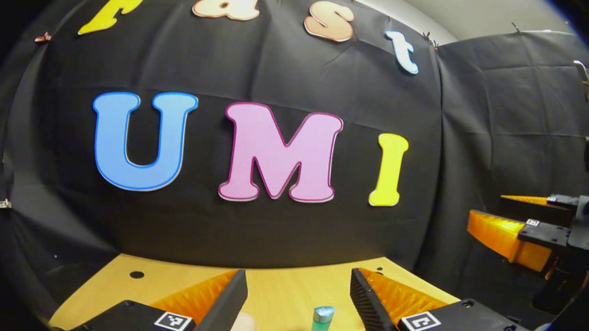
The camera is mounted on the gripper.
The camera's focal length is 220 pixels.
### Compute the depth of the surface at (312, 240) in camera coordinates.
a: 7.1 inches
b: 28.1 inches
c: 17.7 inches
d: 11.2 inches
b: 28.1 inches

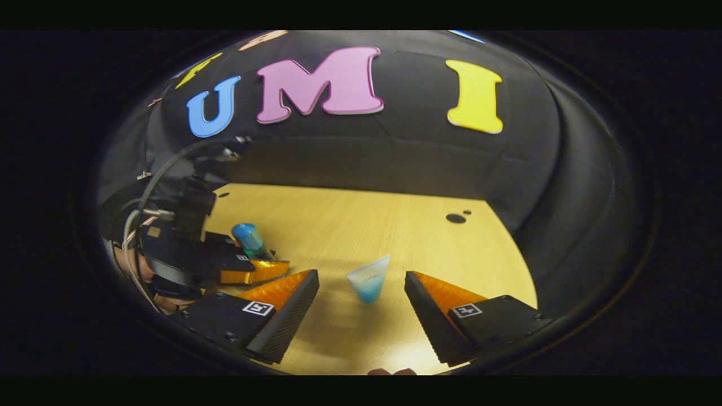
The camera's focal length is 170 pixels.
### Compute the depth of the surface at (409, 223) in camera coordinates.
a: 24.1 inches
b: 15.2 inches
b: 15.2 inches

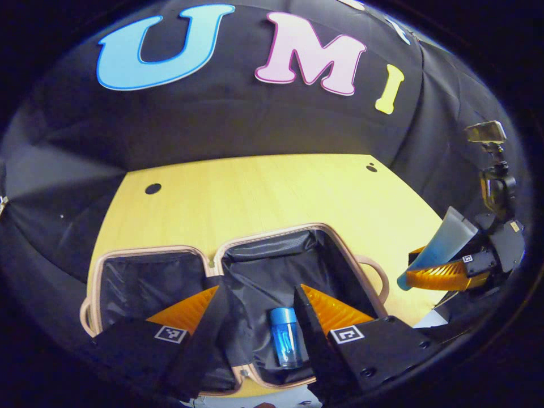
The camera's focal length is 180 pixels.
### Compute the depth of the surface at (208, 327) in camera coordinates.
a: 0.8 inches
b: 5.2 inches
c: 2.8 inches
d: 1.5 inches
c: 2.8 inches

